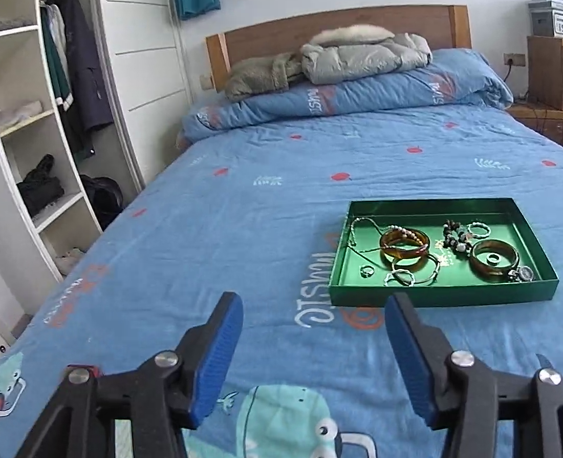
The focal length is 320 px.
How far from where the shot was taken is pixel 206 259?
53.7 centimetres

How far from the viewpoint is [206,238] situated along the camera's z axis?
0.60m

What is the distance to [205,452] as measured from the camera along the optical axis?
0.833 ft

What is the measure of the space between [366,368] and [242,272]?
0.815ft

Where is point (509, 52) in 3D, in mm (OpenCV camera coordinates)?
(1373, -1083, 1320)

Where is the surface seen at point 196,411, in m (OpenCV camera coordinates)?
(-0.022, 0.046, 0.068)

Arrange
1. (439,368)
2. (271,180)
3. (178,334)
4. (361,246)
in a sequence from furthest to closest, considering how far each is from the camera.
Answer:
(271,180) → (361,246) → (178,334) → (439,368)

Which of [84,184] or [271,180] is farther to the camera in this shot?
[84,184]

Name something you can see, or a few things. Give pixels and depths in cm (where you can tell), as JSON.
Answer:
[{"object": "brown bead bracelet", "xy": [454, 233]}, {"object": "green tray", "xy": [441, 293], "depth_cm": 32.4}, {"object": "silver chain necklace", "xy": [360, 228]}]

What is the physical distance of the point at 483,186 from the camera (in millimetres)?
555

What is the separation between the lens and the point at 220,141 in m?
1.25

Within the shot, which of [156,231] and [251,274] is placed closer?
[251,274]

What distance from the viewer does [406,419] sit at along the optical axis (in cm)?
24.0

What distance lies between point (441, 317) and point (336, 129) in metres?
0.89

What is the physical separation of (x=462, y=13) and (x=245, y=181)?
1.59 metres

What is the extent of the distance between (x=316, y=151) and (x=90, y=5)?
1.30 metres

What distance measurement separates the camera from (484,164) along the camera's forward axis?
0.64 m

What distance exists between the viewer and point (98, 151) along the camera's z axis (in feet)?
4.54
